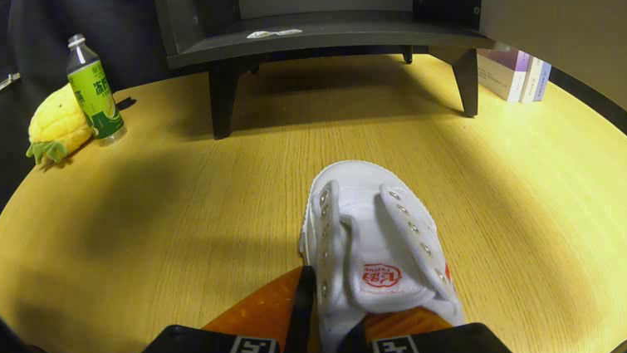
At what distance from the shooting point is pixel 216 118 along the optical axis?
31.6 centimetres

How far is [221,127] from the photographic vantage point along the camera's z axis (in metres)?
0.317

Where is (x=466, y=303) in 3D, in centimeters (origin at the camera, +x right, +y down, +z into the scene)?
(9.7, 9.8, 13.9)

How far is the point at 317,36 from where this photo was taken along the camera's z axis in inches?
8.61

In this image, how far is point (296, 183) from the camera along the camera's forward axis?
0.247 m

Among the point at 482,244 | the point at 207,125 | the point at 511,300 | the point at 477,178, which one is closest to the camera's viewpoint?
the point at 511,300

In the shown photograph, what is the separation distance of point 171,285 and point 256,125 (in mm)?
241

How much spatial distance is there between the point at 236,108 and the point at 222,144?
10.6cm

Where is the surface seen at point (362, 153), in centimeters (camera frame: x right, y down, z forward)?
(5.0, -2.7, 27.6)

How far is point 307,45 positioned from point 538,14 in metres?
0.215

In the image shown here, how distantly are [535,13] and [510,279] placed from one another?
0.244 m

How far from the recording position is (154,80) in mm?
559

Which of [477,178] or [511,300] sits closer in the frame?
[511,300]

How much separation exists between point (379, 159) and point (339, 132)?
7.0 cm

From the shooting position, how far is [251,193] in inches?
9.45

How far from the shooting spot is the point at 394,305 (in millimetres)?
94

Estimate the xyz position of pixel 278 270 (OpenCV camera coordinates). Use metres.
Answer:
(-0.025, 0.074, 0.177)

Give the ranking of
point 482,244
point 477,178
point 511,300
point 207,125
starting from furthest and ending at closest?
1. point 207,125
2. point 477,178
3. point 482,244
4. point 511,300

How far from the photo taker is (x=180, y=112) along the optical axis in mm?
398

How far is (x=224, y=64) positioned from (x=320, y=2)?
11.06 inches

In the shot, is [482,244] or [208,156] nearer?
[482,244]

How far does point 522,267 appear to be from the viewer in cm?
15.0
